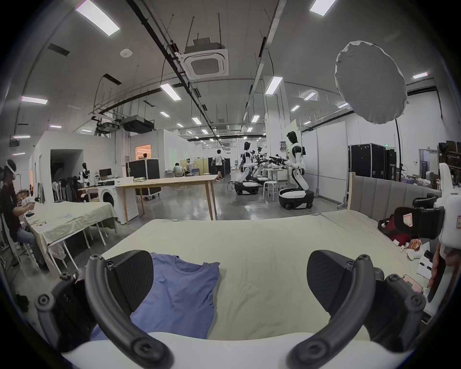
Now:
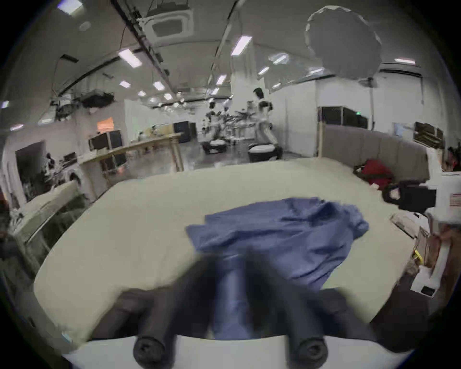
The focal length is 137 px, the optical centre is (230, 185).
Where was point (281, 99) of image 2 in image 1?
[312, 139]
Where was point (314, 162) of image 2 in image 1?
[343, 216]
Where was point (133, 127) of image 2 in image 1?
[170, 157]
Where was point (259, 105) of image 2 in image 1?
[292, 150]
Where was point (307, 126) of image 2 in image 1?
[338, 170]
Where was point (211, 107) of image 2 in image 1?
[246, 148]
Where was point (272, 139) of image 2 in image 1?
[304, 185]
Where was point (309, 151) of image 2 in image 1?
[339, 195]
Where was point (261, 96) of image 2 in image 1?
[295, 141]
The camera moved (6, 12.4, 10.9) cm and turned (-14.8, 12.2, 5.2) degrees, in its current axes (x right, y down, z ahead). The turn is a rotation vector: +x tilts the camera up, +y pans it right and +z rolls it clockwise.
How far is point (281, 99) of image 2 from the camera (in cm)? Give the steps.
Match in image 1: (312, 139)
Lens distortion: too large to triangulate
Estimated depth ≈ 303.9 cm
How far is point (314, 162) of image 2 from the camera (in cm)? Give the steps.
Match in image 1: (343, 216)
Lens distortion: too large to triangulate
Estimated depth ≈ 108.1 cm
